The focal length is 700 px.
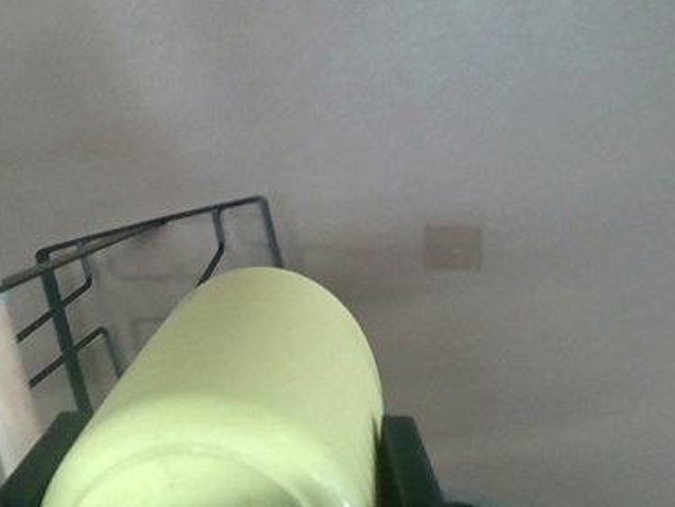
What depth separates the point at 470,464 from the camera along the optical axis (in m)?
0.389

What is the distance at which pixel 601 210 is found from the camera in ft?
1.183

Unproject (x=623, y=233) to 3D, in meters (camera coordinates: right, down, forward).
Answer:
(0.143, -0.011, 0.362)

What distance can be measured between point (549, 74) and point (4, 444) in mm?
290

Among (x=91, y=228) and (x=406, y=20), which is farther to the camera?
(x=91, y=228)

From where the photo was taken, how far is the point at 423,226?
368 millimetres

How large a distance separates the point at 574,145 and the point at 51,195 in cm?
28.0

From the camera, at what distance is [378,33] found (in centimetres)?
35.2

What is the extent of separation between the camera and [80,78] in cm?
36.5

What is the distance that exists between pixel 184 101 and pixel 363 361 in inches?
9.02

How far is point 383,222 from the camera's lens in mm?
369

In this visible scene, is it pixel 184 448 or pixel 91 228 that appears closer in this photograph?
pixel 184 448

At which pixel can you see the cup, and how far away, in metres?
(217, 471), 0.121 metres

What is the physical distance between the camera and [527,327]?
37.4 cm

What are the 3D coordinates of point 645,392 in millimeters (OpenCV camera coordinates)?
(157, 70, 375)

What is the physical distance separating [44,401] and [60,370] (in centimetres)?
2.2

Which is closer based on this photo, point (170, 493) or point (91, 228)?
point (170, 493)

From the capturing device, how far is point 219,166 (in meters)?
0.369
